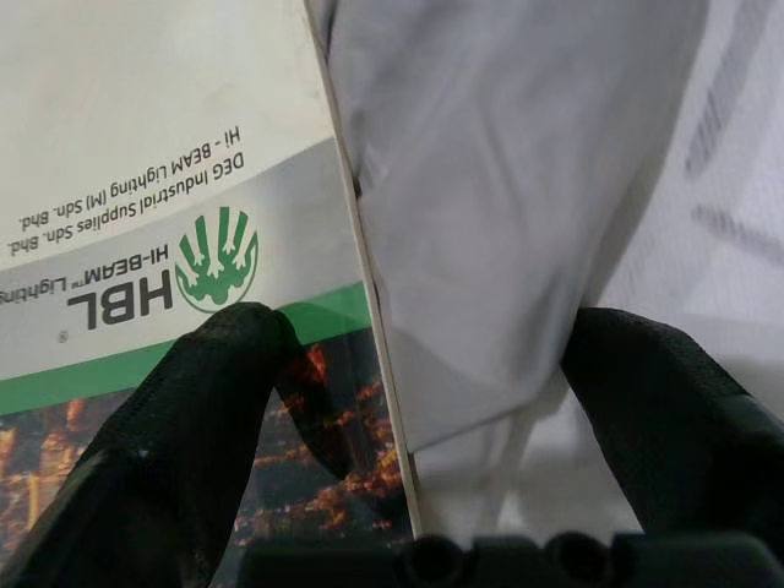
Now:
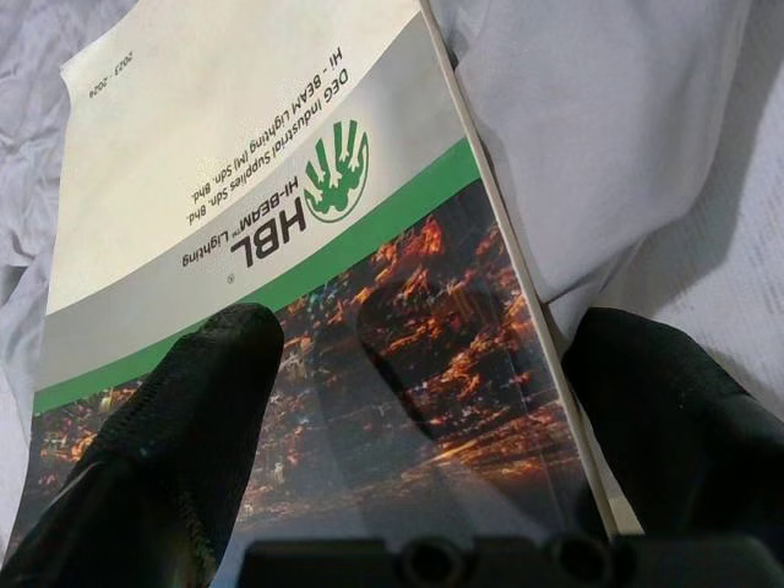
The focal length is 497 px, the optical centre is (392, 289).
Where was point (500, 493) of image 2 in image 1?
out of view
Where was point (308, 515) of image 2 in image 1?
out of view
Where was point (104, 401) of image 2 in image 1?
out of view
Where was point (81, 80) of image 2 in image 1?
out of view
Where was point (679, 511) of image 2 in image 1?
on the gripper
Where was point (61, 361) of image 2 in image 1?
out of view
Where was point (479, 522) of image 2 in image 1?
out of view
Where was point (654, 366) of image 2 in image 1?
on the gripper
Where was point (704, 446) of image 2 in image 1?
on the gripper
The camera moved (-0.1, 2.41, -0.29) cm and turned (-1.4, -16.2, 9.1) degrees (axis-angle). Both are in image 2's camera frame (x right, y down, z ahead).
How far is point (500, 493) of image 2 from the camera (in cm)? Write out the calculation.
Same point in image 1: out of view, so can't triangulate
Depth ~ 9.3 cm
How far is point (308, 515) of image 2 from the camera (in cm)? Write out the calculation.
Same point in image 1: out of view, so can't triangulate
Depth ~ 12.2 cm
